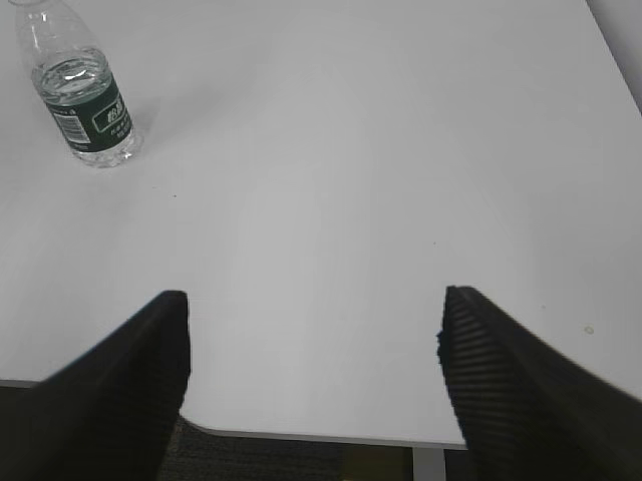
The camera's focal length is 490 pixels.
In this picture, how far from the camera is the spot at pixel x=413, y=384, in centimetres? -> 34.1 centimeters.
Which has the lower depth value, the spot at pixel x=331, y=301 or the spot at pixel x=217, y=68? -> The spot at pixel x=331, y=301.
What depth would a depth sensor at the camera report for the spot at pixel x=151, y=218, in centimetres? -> 41.9 centimeters.
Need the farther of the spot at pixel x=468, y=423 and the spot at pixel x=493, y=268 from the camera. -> The spot at pixel x=493, y=268.
